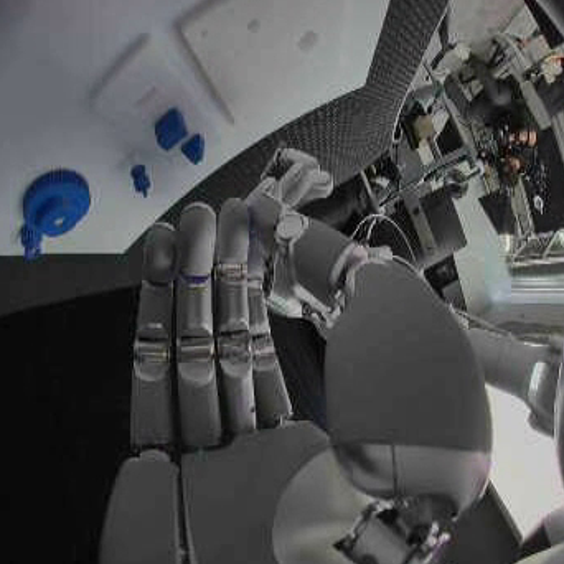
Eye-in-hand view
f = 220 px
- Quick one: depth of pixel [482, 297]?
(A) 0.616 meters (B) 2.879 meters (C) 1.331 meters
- (B) 2.879 meters
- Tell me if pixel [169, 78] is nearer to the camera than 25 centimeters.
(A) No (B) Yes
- (B) Yes
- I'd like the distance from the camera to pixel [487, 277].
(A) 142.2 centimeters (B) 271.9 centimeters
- (B) 271.9 centimeters
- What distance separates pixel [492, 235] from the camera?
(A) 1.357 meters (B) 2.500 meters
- (B) 2.500 meters
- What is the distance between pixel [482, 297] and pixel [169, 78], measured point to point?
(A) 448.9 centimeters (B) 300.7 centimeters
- (A) 448.9 centimeters
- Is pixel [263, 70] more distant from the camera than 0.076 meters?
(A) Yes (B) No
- (A) Yes
